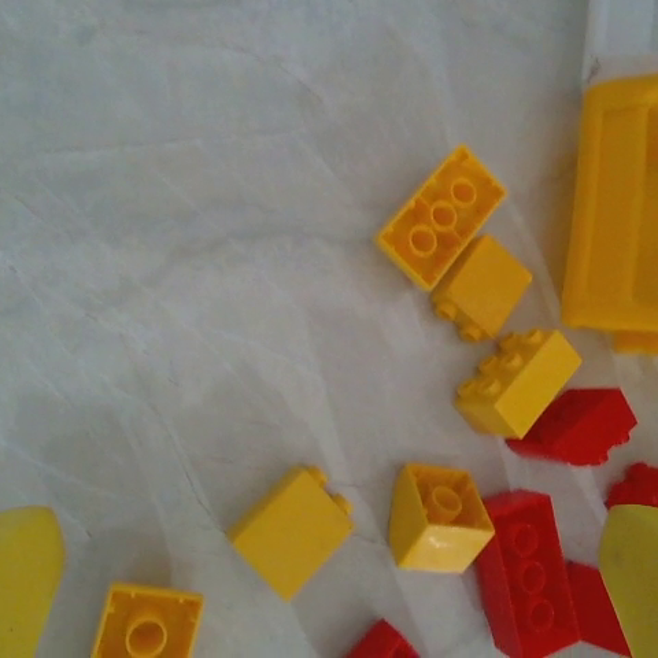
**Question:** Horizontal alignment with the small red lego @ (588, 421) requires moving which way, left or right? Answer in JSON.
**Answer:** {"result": "right"}

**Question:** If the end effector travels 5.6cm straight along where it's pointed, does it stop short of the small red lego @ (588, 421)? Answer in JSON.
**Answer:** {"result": true}

